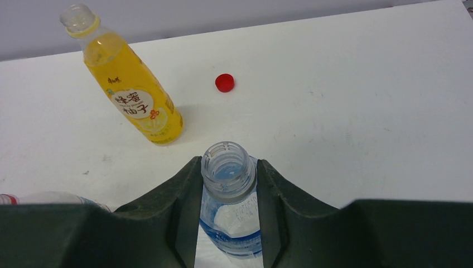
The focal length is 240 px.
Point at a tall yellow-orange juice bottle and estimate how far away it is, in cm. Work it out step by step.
Location: (132, 87)
Edges: (102, 88), (139, 59)
Span in pixels = sqrt((139 - 102)**2 + (88 - 59)**2) = 47 px
Physical span ~ 5.3 cm
Depth = focal length * physical span / span in pixels = 240 * 5.3 / 47 = 27.1 cm
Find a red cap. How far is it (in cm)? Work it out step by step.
Location: (223, 81)
Edges: (215, 83), (234, 83)
Span in pixels = 234 - 215 = 19 px
Physical span ~ 3.3 cm
Depth = focal length * physical span / span in pixels = 240 * 3.3 / 19 = 41.7 cm
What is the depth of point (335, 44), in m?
0.419
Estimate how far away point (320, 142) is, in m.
0.351
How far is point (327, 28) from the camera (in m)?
0.437
